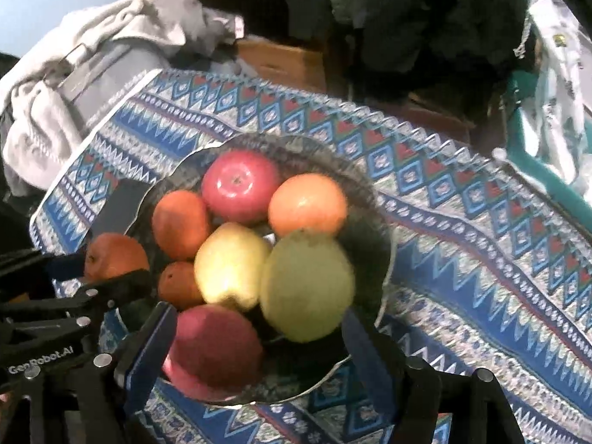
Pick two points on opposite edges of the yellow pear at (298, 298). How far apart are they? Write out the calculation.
Real size ~ 7.2 cm
Edge pixels: (280, 331), (333, 239)
Size in pixels = sqrt((333 - 280)**2 + (331 - 239)**2) = 106 px
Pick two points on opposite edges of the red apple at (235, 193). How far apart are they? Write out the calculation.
Real size ~ 6.5 cm
Edge pixels: (225, 220), (253, 151)
Size in pixels = sqrt((253 - 225)**2 + (220 - 151)**2) = 74 px
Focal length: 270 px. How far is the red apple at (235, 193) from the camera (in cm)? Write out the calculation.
Depth = focal length * real size / size in pixels = 270 * 6.5 / 74 = 23.7 cm
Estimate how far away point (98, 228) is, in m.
0.309
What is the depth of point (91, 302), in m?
0.112
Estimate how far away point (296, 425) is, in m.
0.173
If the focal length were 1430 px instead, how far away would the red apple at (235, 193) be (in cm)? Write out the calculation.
Depth = focal length * real size / size in pixels = 1430 * 6.5 / 74 = 125.6 cm
